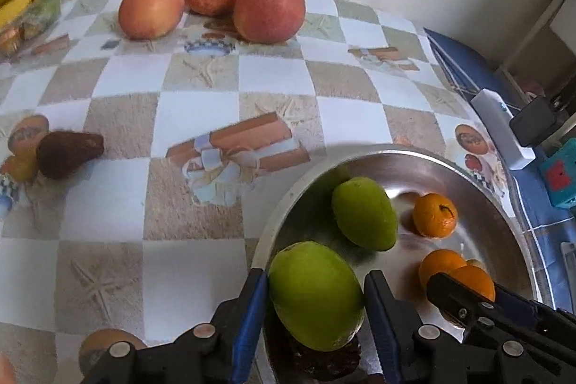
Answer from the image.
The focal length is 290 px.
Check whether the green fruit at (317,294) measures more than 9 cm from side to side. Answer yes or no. No
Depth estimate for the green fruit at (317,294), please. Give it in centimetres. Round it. The green fruit at (317,294) is at a depth of 11 cm.
